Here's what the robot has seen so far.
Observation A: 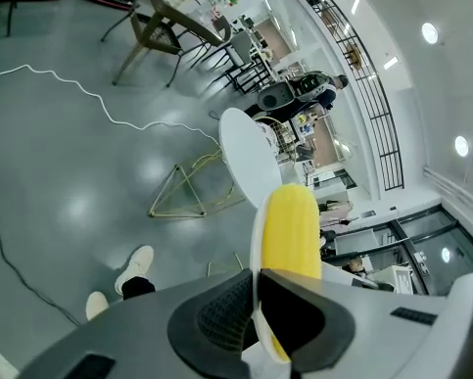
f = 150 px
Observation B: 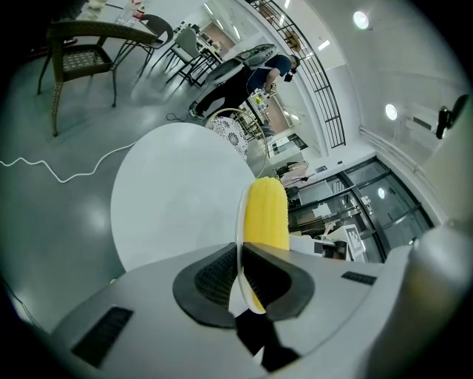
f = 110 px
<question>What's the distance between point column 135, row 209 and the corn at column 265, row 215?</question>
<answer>161 mm</answer>
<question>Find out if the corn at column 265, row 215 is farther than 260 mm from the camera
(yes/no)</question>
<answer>no</answer>
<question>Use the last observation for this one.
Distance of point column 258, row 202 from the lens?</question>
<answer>127 mm</answer>
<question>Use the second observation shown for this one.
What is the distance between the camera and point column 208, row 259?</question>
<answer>70 mm</answer>
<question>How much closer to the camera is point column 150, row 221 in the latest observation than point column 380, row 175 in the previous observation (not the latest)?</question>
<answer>3641 mm</answer>
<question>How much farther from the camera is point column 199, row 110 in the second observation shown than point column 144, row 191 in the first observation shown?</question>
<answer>599 mm</answer>
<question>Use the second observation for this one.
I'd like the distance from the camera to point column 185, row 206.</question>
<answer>184 mm</answer>
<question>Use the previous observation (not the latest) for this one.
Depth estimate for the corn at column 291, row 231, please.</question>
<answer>115 mm</answer>
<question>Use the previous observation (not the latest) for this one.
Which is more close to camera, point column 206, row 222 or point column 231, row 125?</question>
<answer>point column 231, row 125</answer>
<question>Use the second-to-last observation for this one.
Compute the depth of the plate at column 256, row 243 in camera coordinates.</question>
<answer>110 mm</answer>
